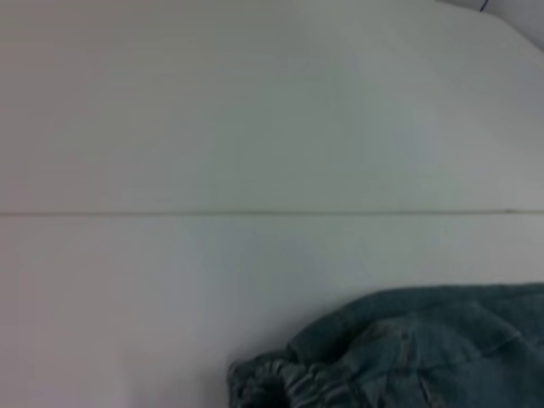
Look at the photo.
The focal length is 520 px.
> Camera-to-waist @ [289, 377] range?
Its depth is about 28.6 centimetres.
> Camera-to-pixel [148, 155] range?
Its depth is about 41.2 centimetres.
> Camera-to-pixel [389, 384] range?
Its depth is about 32.4 centimetres.
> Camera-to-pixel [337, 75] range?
Its depth is about 63.1 centimetres.
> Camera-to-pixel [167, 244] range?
Its depth is about 35.4 centimetres.
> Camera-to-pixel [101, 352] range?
Its depth is about 28.5 centimetres.
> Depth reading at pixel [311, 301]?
Roughly 36.0 centimetres from the viewpoint.
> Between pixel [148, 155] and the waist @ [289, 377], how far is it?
It comes to 21.2 centimetres.
